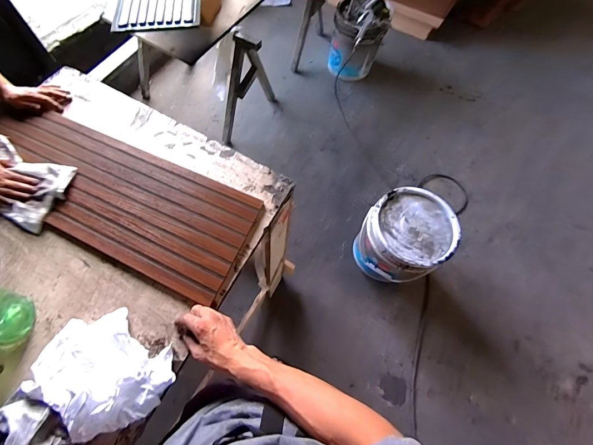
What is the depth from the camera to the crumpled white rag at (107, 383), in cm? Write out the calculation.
Edge pixels: (168, 345), (76, 443)
Physical size across the view ≈ 23.1 cm
Apparent size = √((168 − 76)² + (443 − 345)²) = 134 px
Focal length ≈ 320 px
Depth = focal length × physical size / apparent size = 320 × 23.1 / 134 = 55.2 cm
